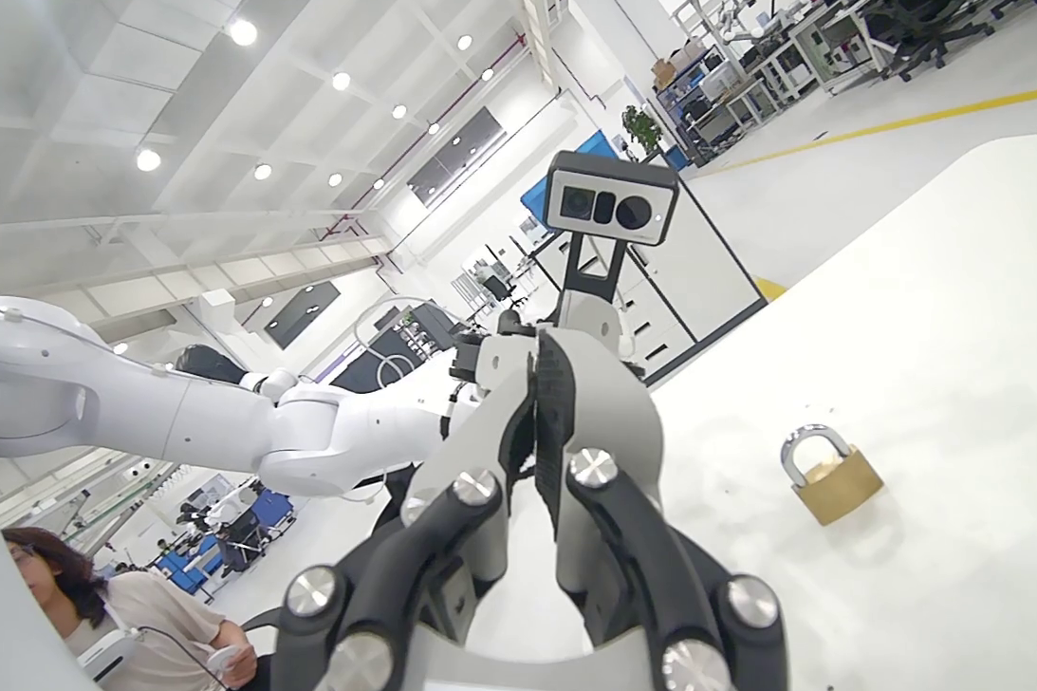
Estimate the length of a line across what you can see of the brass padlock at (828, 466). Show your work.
Actual size: about 4.3 cm
Opposite edges: (796, 492), (853, 447)
Size in the image = sqrt((853 - 796)^2 + (492 - 447)^2) = 73 px
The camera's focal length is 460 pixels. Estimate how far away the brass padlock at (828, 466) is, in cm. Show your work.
Depth = focal length * actual size / size in the image = 460 * 4.3 / 73 = 27.1 cm
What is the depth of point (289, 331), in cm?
618.3
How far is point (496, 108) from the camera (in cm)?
613.9
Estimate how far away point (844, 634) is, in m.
0.22
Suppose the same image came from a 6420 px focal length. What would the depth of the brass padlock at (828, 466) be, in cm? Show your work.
Depth = focal length * actual size / size in the image = 6420 * 4.3 / 73 = 378.2 cm
